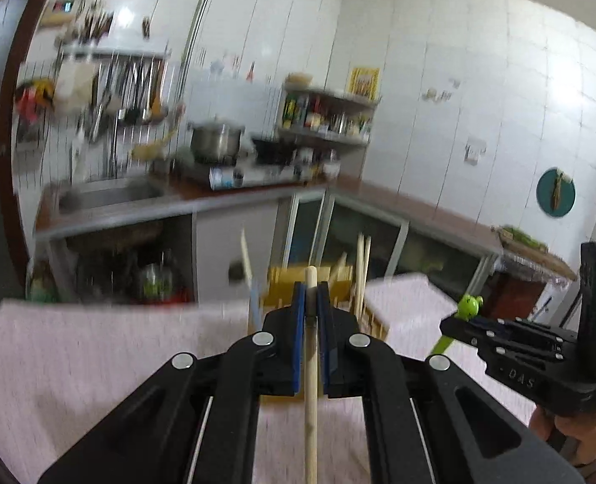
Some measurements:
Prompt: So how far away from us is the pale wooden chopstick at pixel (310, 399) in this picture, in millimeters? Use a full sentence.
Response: The camera sees the pale wooden chopstick at pixel (310, 399) at a depth of 103 millimeters.

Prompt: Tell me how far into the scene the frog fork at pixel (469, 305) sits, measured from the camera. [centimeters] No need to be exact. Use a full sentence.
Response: The depth of the frog fork at pixel (469, 305) is 17 centimeters.

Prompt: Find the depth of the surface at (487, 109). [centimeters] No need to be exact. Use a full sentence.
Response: The range from the camera to the surface at (487, 109) is 125 centimeters.

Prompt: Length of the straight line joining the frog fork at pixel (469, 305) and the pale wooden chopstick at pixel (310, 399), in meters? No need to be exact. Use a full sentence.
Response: Measured point to point, the frog fork at pixel (469, 305) and the pale wooden chopstick at pixel (310, 399) are 0.15 meters apart.

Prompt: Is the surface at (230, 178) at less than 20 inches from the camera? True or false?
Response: False

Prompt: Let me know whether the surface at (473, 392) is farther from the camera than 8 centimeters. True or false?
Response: False

